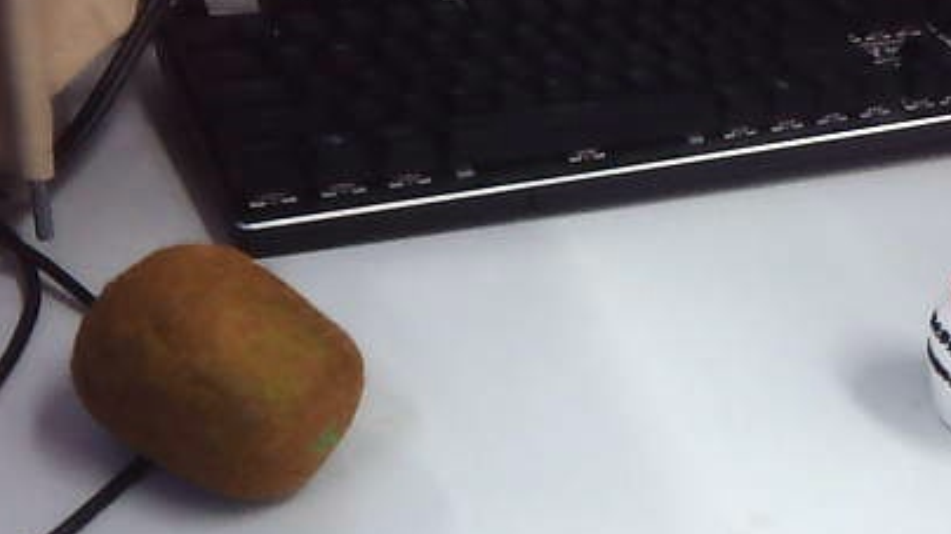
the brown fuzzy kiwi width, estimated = 6.7 cm
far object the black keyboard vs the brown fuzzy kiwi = the black keyboard
